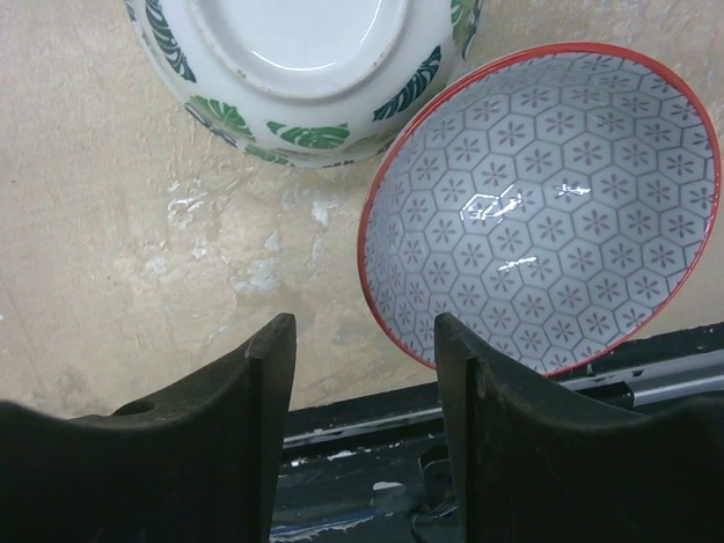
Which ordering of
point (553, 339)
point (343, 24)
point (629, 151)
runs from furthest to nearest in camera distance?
point (553, 339) → point (629, 151) → point (343, 24)

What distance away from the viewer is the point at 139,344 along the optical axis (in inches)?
8.85

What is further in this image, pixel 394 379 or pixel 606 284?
pixel 394 379

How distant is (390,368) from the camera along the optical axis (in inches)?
9.60

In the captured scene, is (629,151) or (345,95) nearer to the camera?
(345,95)

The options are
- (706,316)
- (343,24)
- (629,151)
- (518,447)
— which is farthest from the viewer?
(706,316)

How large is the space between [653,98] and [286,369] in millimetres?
133

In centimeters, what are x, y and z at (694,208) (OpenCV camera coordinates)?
(11.0, -2.1, 14.7)

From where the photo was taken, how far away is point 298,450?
0.892 ft

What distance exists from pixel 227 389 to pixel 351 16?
94 mm

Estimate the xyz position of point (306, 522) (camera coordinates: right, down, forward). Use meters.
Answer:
(-0.037, 0.166, 0.297)

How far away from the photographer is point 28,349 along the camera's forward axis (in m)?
0.222

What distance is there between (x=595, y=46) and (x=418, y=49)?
4.6 cm

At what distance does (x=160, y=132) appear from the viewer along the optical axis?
17.6cm

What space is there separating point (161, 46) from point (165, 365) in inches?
6.25

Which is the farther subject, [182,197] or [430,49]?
[182,197]

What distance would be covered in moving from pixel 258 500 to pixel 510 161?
0.477 feet

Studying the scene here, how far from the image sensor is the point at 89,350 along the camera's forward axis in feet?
0.736

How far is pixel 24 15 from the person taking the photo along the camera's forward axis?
0.154 metres

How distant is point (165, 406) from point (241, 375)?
0.020 m

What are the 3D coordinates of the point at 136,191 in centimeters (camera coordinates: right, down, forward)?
(-9.3, -3.3, 18.6)

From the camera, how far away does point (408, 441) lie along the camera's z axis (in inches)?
10.67

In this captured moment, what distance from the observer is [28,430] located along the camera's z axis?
3.7 centimetres
